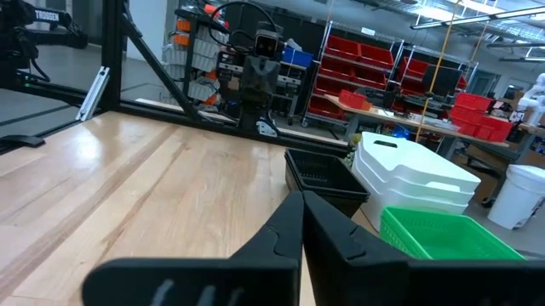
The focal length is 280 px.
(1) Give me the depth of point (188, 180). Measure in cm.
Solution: 45.7 centimeters.
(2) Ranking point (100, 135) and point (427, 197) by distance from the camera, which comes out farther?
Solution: Point (100, 135).
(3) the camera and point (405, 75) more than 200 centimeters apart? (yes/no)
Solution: Yes.
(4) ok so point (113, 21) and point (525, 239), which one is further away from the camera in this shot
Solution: Point (525, 239).
